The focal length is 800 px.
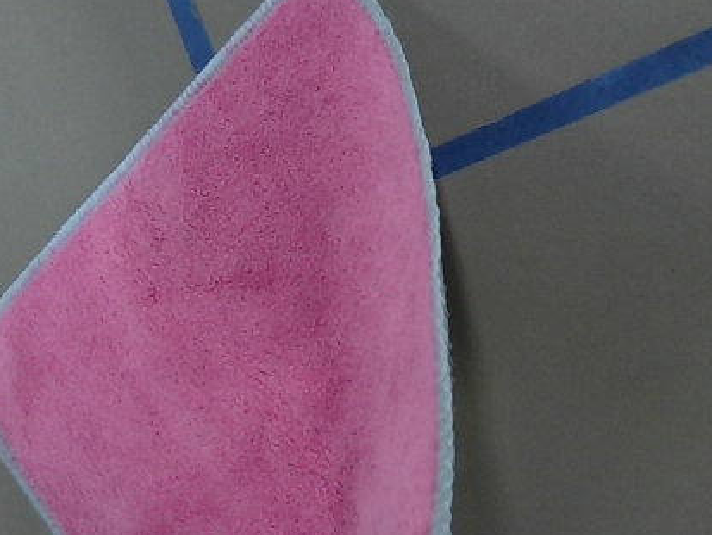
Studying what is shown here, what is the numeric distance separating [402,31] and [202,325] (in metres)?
0.126

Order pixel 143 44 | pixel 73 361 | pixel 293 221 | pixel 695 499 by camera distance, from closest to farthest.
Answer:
1. pixel 695 499
2. pixel 293 221
3. pixel 143 44
4. pixel 73 361

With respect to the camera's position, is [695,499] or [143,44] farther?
[143,44]

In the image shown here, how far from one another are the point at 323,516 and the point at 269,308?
0.075 meters

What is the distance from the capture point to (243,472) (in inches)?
11.46

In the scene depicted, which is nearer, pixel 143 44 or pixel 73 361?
pixel 143 44

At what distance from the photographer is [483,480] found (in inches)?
10.52

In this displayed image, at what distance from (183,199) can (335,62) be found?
0.075m

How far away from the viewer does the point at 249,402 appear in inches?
11.32

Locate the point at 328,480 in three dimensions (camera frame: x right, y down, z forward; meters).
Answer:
(-0.009, 0.073, 0.278)

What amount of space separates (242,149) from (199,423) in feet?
0.335

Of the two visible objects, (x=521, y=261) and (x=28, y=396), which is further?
(x=28, y=396)

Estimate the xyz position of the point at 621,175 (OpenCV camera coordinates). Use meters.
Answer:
(0.081, -0.028, 0.241)

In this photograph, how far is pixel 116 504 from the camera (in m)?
0.317

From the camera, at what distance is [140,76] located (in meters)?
0.299

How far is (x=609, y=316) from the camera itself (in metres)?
0.247

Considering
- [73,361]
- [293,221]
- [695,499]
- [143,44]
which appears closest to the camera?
[695,499]

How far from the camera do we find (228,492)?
295mm

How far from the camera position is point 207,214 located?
0.286m

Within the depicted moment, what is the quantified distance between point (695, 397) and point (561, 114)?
9.5 cm

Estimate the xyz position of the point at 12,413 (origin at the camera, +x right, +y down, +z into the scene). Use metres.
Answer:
(-0.143, 0.061, 0.336)

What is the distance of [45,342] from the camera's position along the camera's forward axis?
1.063 ft
